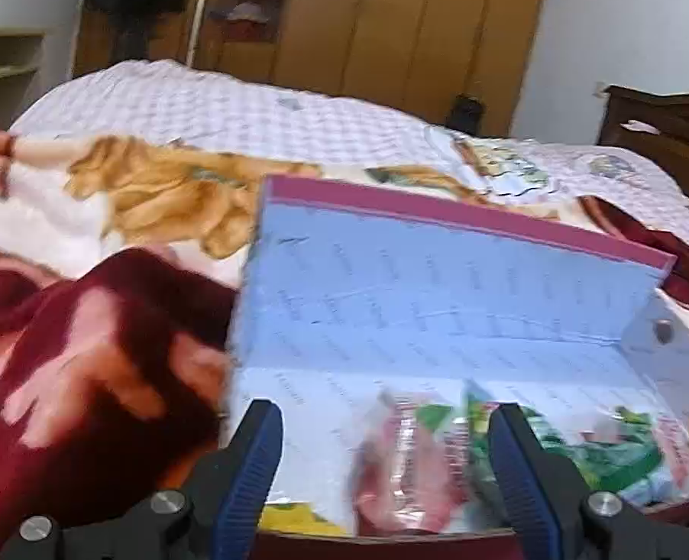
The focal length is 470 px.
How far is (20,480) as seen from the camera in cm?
11.7

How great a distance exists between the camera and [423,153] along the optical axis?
82.3cm

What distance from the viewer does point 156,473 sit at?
0.535 ft

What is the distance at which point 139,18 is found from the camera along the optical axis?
2505mm

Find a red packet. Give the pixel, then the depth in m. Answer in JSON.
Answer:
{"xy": [409, 472], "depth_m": 0.162}

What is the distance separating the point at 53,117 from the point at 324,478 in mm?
837

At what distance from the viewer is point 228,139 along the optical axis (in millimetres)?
731

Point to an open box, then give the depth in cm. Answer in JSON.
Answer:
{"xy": [440, 289], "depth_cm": 27.6}

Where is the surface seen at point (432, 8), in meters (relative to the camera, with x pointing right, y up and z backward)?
(0.524, 1.717, -2.561)

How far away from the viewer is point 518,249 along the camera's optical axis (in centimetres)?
26.6

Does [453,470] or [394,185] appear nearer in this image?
[453,470]

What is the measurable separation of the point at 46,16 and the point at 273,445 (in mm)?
3134

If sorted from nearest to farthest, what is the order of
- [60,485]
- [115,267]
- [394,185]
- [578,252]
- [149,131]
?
[60,485] → [115,267] → [578,252] → [394,185] → [149,131]

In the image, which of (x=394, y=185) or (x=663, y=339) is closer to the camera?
(x=663, y=339)

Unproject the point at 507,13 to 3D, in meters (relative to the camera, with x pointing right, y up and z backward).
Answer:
(1.057, 1.802, -2.642)

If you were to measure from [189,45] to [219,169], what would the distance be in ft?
8.944

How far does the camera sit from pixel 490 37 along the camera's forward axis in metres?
2.704

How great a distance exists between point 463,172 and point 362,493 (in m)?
0.752

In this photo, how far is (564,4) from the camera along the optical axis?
2.415 m
